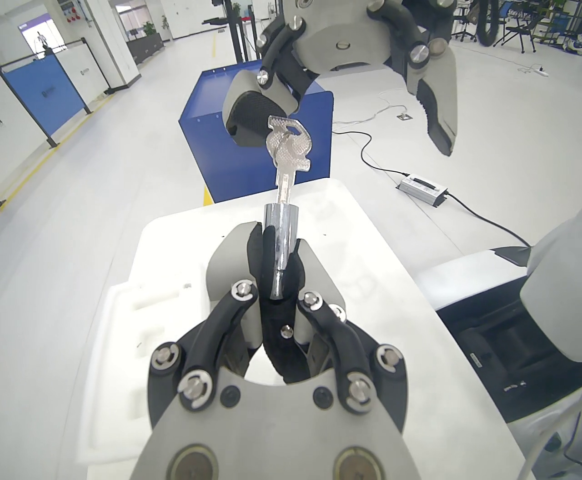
Find the depth of the silver key at (288, 152). [millimeters] -> Around 121 millimeters
Estimate depth: the point at (429, 108). [millimeters] -> Around 111 millimeters
Compared to the point at (194, 292), how much farther from the lens is the point at (60, 59), in millimeters? -> Around 2887 millimeters
Checking: how far is the point at (141, 345) from my camera right now, in millimeters? -> Around 369 millimeters
Let me know the depth of the point at (391, 62). [millimeters] -> Around 121 millimeters
Could you tell me how far apart the point at (429, 108) and the silver key at (288, 152) really are, in millimeters? -> Around 79 millimeters
distance camera the point at (212, 46)
[millimeters] -> Around 5612 millimeters
Distance of the point at (184, 102) from the lens, in millimeters? -> Around 3338 millimeters
